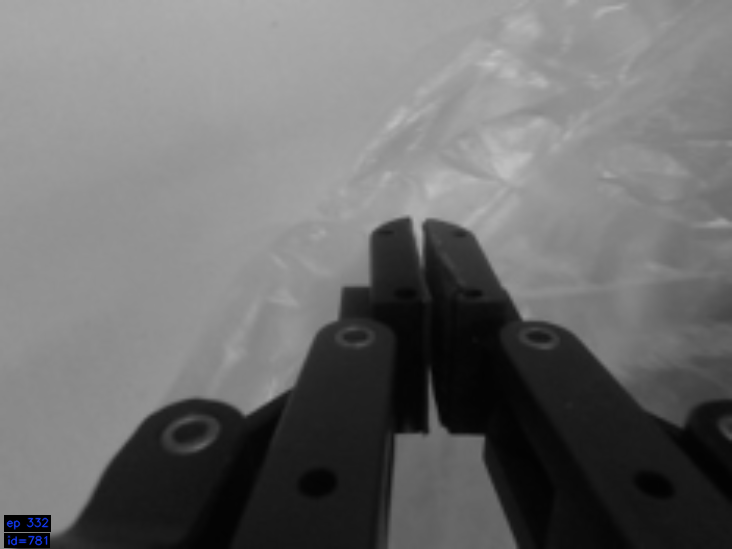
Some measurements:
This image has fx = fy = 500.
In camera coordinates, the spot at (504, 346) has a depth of 7.3 cm.
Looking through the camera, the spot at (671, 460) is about 5.2 cm away.
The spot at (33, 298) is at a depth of 12.5 cm.
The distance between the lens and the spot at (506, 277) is 13.8 cm.
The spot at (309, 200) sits 15.4 cm from the camera.
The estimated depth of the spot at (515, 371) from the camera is 6.8 cm.
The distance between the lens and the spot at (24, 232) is 13.2 cm.
